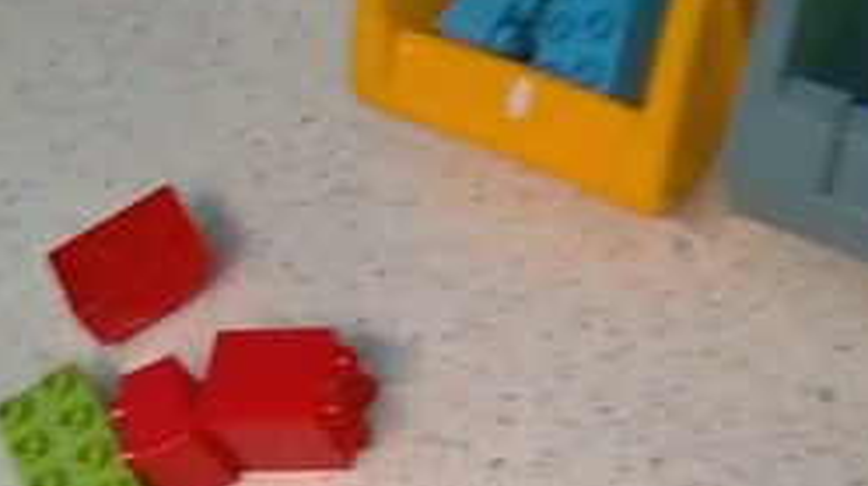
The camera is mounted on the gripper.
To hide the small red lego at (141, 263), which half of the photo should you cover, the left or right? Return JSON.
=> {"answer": "left"}
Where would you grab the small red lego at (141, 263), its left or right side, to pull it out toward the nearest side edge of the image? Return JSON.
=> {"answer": "left"}
